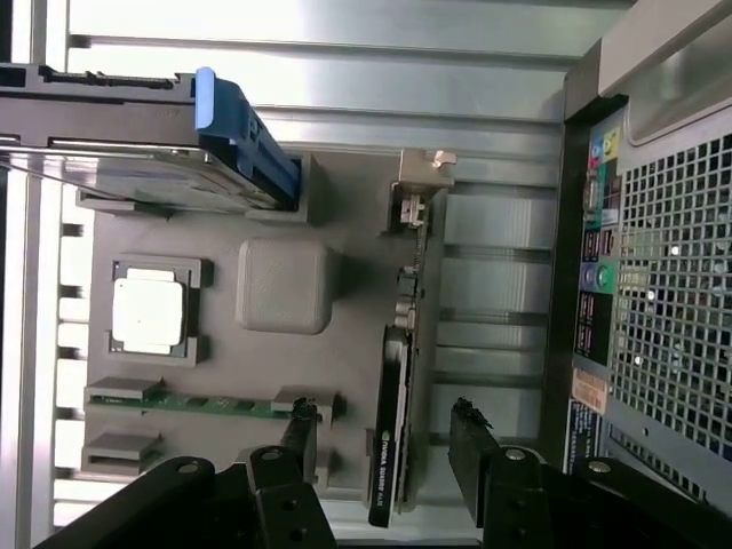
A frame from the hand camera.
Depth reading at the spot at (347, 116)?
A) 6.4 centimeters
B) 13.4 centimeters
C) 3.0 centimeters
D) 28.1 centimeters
D) 28.1 centimeters
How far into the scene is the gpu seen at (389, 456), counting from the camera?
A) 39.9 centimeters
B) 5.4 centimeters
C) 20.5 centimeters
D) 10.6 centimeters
C) 20.5 centimeters
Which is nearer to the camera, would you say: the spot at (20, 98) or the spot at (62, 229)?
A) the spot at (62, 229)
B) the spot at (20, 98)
B) the spot at (20, 98)
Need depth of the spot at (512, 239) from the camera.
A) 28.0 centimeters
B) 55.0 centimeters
A) 28.0 centimeters
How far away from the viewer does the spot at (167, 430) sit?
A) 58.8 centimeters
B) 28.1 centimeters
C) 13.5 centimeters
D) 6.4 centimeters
B) 28.1 centimeters
